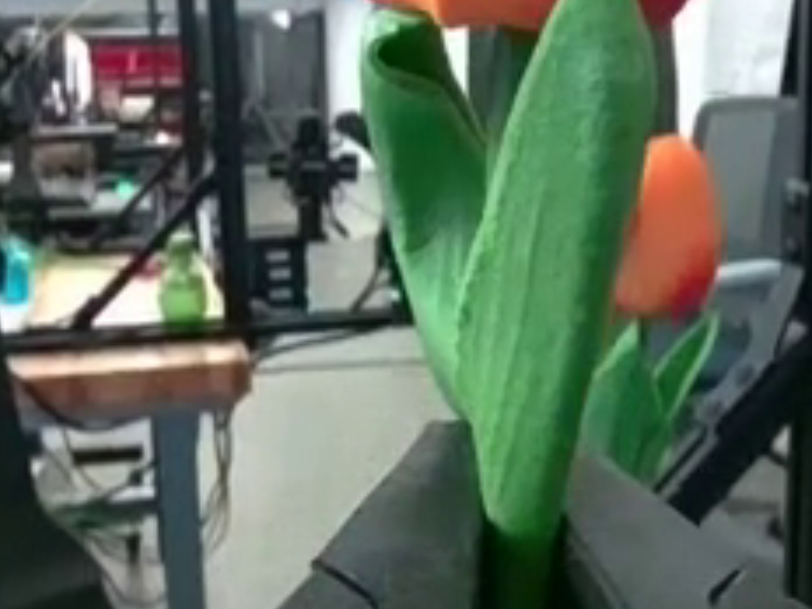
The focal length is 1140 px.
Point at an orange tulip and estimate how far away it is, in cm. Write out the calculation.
Pixel: (666, 271)
Endpoints: (657, 315), (696, 152)
Size in the image = √((696 − 657)² + (315 − 152)²) = 168 px
True size ≈ 4.2 cm
Depth = focal length × true size / size in the image = 1140 × 4.2 / 168 = 28.5 cm
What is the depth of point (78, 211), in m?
2.560
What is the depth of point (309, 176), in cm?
237.8
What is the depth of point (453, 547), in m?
0.077
